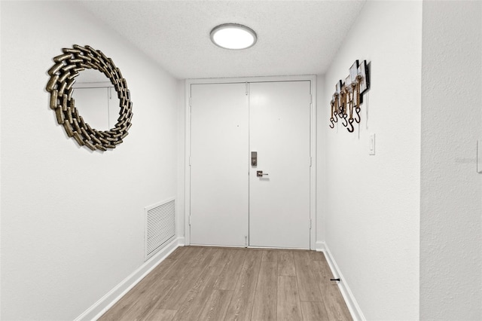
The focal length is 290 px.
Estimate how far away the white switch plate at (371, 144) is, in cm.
176.4
